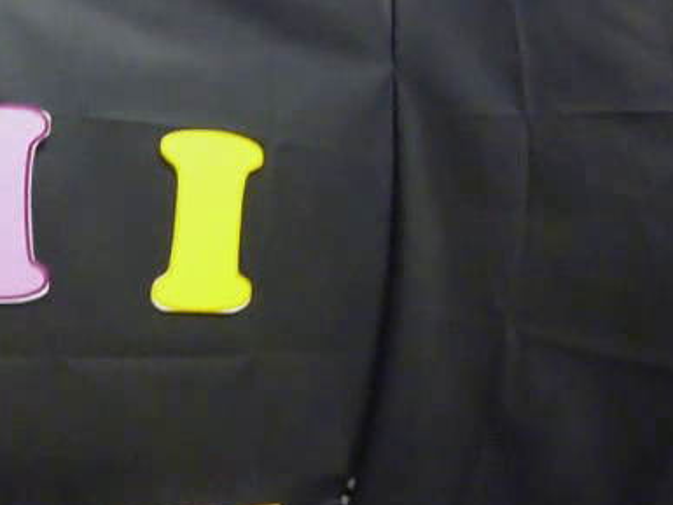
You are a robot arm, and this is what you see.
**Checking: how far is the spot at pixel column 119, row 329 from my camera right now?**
73.6 cm

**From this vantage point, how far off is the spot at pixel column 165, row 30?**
77.5 cm

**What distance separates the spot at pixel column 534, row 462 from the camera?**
75.2 cm

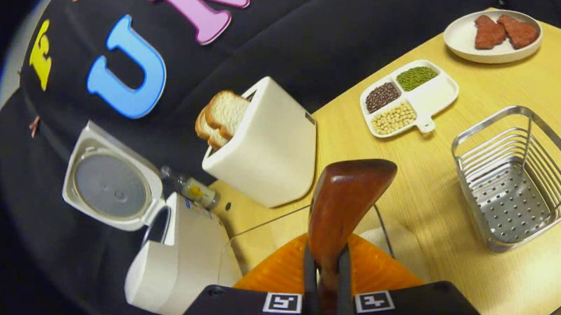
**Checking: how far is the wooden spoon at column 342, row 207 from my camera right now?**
9.1 cm

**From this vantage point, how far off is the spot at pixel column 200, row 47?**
51.5 cm

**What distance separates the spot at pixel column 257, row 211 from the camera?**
45.4 cm

